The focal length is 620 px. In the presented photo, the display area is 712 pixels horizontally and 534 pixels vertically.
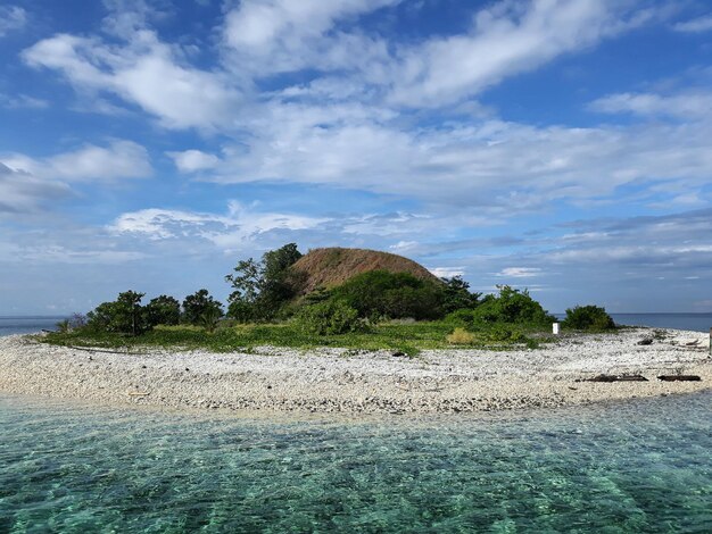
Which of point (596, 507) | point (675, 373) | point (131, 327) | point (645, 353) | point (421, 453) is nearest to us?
point (596, 507)

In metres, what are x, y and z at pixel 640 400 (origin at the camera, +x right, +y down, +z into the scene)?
(7.79, 3.66, 17.02)

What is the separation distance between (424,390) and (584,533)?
10.3 metres

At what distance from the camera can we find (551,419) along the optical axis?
1445cm

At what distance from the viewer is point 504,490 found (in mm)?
9453

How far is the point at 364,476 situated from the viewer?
1011 centimetres

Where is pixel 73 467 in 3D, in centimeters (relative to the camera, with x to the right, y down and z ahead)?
(-481, 342, 1059)

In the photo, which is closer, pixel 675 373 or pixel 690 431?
pixel 690 431

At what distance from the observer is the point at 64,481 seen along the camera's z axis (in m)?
9.81

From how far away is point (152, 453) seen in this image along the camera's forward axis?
11.5 m

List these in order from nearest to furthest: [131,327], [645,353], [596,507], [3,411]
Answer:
[596,507], [3,411], [645,353], [131,327]

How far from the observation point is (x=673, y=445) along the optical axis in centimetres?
1220

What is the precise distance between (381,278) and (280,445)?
51030 millimetres

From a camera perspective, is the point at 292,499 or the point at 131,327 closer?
the point at 292,499

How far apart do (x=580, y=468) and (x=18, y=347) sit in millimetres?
28414

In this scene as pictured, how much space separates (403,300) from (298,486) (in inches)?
1847

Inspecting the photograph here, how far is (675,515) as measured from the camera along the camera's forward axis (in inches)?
332

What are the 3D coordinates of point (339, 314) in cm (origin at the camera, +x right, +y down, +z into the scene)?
(-100, 286, 3775)

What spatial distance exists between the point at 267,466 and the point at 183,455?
70.0 inches

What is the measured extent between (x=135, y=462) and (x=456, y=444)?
5.94m

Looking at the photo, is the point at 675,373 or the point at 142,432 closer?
the point at 142,432

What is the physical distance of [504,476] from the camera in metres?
10.1

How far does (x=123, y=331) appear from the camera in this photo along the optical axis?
3872cm
